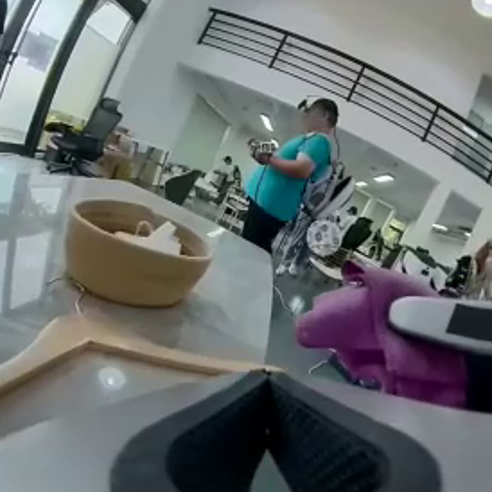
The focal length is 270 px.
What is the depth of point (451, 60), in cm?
397.1
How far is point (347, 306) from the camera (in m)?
0.192
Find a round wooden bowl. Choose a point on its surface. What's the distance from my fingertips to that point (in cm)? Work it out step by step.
Where the fingertips would meet: at (281, 363), depth ≈ 11.0 cm
Round wooden bowl: at (137, 250), depth ≈ 31.4 cm
Forward = object depth − fingertip depth = 31.4 − 11.0 = 20.4 cm
Right of the fingertips ≈ -16.1 cm
Down from the fingertips ≈ -3.9 cm
Distance = √(forward² + right² + down²) = √(20.4² + (-16.1)² + (-3.9)²) = 26.3 cm
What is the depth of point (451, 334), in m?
0.143
